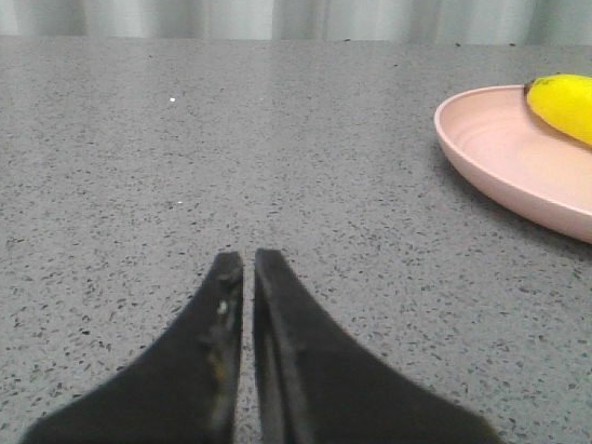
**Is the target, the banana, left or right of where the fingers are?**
The answer is right.

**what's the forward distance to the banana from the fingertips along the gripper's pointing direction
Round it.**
That'd be 25 cm.

